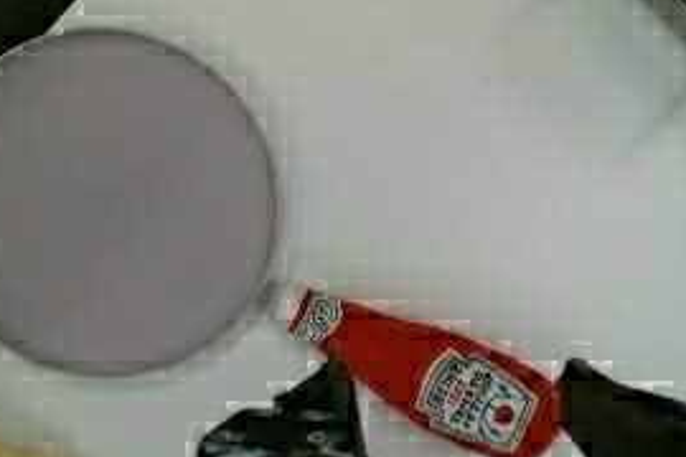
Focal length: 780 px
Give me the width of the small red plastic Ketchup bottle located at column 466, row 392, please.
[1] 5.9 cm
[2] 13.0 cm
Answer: [1] 5.9 cm
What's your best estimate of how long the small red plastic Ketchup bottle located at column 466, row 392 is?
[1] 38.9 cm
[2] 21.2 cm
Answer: [2] 21.2 cm
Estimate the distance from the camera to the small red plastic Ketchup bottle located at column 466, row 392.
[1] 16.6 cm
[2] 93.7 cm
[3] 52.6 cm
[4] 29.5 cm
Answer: [3] 52.6 cm
